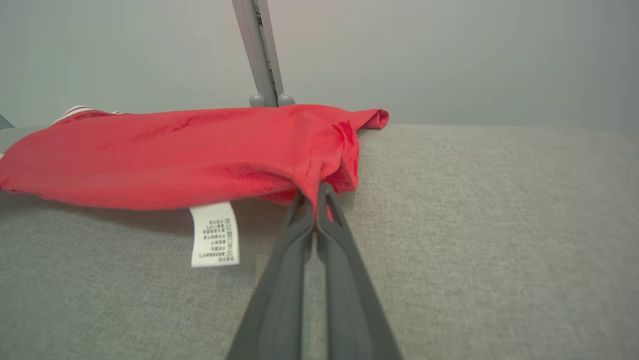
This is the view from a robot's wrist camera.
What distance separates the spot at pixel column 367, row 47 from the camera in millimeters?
461 mm.
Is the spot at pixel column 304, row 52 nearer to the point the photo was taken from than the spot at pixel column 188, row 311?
Nope.
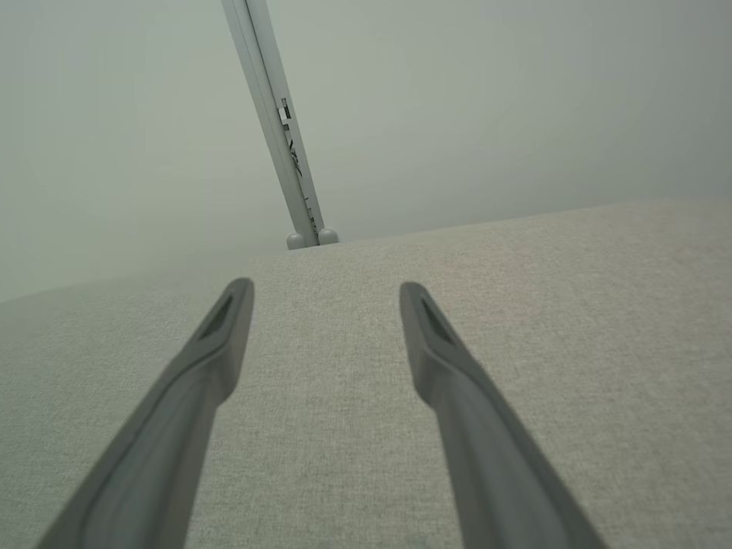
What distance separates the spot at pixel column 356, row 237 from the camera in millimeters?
772 mm.
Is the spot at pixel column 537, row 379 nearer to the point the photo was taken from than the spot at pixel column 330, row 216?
Yep.
